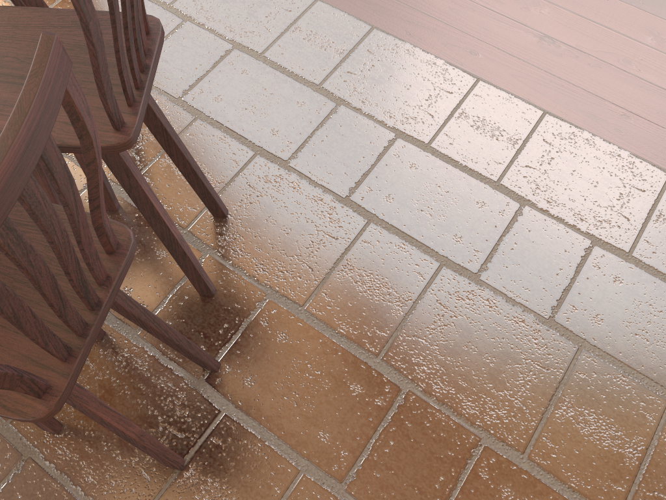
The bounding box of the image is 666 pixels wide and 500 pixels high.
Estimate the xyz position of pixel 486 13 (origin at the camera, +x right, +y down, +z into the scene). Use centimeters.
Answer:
(68, -104, 255)

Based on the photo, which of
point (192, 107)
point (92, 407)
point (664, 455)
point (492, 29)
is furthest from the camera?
point (492, 29)

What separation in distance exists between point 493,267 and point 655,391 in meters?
0.62

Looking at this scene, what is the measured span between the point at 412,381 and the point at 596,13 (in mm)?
1873

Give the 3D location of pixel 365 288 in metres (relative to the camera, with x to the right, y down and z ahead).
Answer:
(0.11, 0.13, 1.96)

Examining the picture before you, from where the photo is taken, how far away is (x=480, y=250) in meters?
2.03

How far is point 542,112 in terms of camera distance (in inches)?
90.8

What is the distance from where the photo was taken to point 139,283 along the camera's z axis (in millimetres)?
1967

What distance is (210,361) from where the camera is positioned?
1759 millimetres

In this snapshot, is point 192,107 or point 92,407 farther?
point 192,107

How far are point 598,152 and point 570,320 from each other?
722mm

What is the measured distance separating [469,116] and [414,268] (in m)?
0.72

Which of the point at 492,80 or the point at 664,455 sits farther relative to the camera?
the point at 492,80

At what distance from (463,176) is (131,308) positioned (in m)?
1.35

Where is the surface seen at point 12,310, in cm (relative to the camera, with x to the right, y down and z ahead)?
(-40, 8, 71)

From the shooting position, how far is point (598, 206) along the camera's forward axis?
2.11 metres

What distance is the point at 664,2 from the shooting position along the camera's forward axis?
8.48 ft

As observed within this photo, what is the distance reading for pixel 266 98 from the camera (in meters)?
2.33

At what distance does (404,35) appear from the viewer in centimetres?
249

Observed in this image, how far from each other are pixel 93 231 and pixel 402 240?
1183 millimetres

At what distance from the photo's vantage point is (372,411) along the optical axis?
5.83ft

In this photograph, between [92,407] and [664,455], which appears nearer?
[92,407]

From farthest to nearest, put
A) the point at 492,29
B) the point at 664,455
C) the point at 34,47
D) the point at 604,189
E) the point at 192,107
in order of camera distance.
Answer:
the point at 492,29 → the point at 192,107 → the point at 604,189 → the point at 664,455 → the point at 34,47
